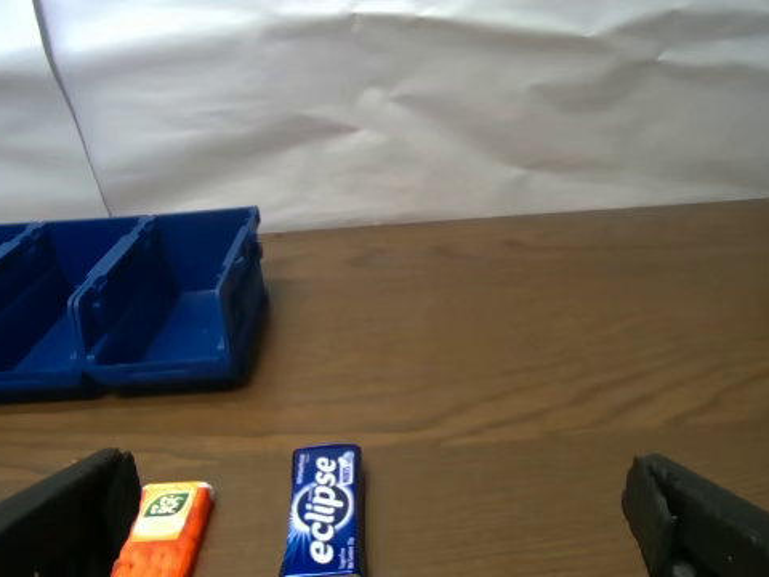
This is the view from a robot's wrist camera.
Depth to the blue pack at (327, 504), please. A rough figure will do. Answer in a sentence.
The blue pack at (327, 504) has a depth from the camera of 10 in.
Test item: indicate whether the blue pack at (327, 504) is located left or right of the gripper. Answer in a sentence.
To center on the blue pack at (327, 504), the arm must translate left.
